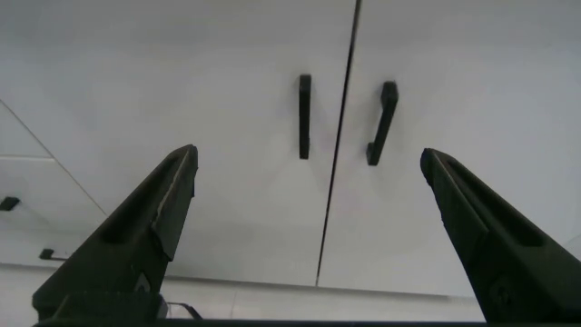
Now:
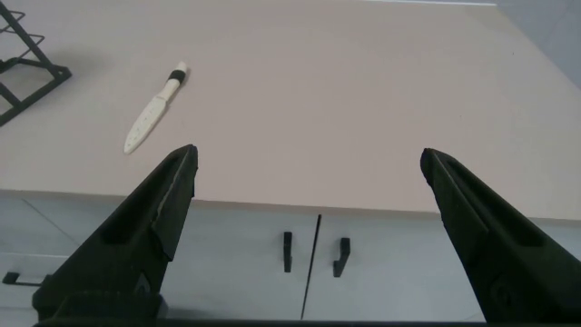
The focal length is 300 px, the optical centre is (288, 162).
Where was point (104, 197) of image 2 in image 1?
out of view
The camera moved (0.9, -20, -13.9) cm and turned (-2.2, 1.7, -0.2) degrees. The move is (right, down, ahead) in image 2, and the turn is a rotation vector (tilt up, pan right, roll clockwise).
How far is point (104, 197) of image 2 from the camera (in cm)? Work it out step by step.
Same point in image 1: out of view, so can't triangulate
Depth: about 34.7 cm
